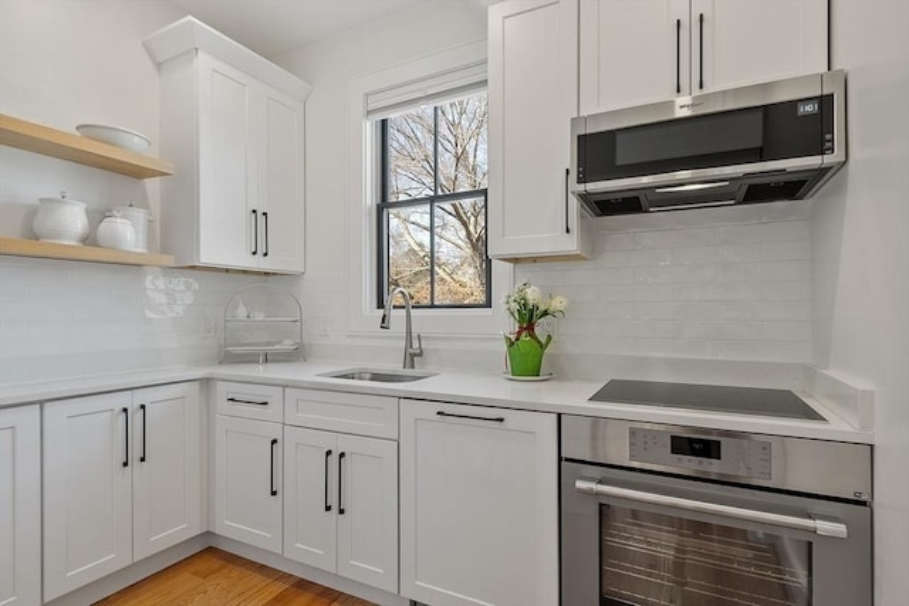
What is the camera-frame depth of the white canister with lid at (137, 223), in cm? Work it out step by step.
Opposite edges: (121, 205), (147, 252)
Physical span parallel to the image plane ≈ 26.4 cm
Apparent span = sqrt((147 - 121)^2 + (252 - 205)^2) = 54 px
Focal length ≈ 480 px
Depth = focal length * physical span / apparent span = 480 * 26.4 / 54 = 234.7 cm
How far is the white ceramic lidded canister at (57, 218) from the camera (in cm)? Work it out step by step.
Opposite edges: (32, 222), (88, 222)
Physical span parallel to the image plane ≈ 23.9 cm
Apparent span = 88 - 32 = 56 px
Depth = focal length * physical span / apparent span = 480 * 23.9 / 56 = 204.9 cm
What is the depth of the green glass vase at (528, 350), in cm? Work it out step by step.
Opposite edges: (528, 328), (528, 377)
Physical span parallel to the image plane ≈ 21.6 cm
Apparent span = 377 - 328 = 49 px
Depth = focal length * physical span / apparent span = 480 * 21.6 / 49 = 211.6 cm
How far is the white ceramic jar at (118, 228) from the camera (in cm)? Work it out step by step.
Opposite edges: (115, 211), (115, 249)
Physical span parallel to the image plane ≈ 18.0 cm
Apparent span = 249 - 211 = 38 px
Depth = focal length * physical span / apparent span = 480 * 18.0 / 38 = 227.4 cm
